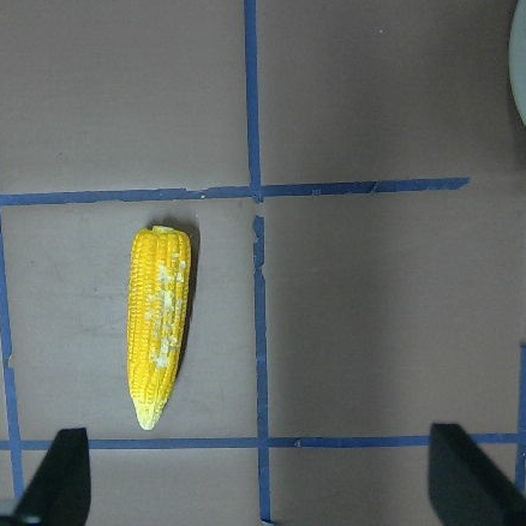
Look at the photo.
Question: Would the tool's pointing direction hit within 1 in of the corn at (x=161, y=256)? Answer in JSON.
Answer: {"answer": false}

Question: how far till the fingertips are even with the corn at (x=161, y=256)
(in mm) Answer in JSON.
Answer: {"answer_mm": 301}

